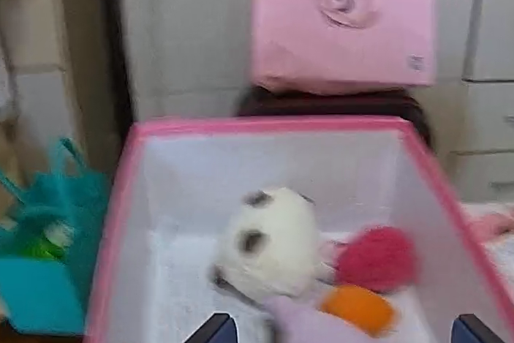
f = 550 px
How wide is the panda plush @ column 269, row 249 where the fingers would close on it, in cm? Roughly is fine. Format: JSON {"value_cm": 7}
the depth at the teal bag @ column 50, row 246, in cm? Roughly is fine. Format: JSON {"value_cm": 95}
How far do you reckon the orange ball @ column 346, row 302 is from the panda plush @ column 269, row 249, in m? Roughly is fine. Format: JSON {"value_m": 0.06}
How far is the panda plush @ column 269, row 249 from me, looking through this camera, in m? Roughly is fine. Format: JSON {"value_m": 0.36}
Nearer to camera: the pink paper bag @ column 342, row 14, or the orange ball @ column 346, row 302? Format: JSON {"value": "orange ball"}
